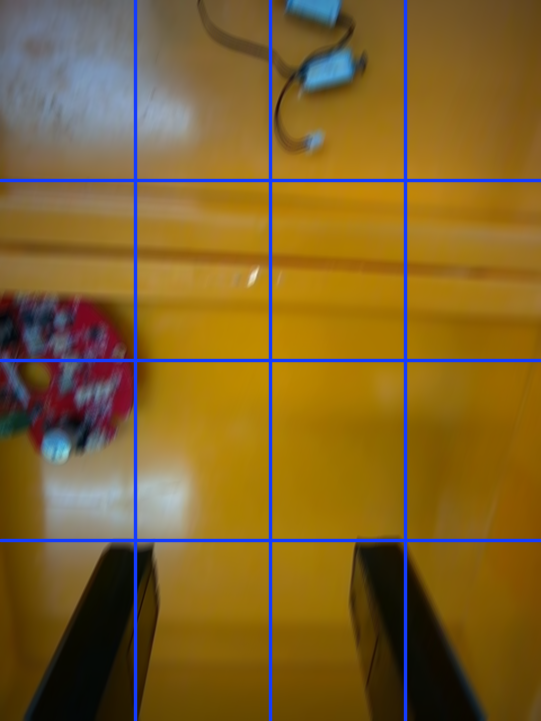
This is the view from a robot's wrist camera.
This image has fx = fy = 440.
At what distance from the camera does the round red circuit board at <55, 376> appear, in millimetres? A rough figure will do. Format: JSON {"result_mm": 225}
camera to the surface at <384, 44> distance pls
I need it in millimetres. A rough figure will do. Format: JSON {"result_mm": 189}
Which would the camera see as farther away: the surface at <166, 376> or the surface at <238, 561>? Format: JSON {"result": "surface at <238, 561>"}
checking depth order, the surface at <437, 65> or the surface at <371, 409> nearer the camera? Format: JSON {"result": "surface at <437, 65>"}
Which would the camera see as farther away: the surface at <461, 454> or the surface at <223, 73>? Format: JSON {"result": "surface at <461, 454>"}
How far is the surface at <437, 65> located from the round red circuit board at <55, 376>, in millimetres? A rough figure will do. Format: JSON {"result_mm": 231}
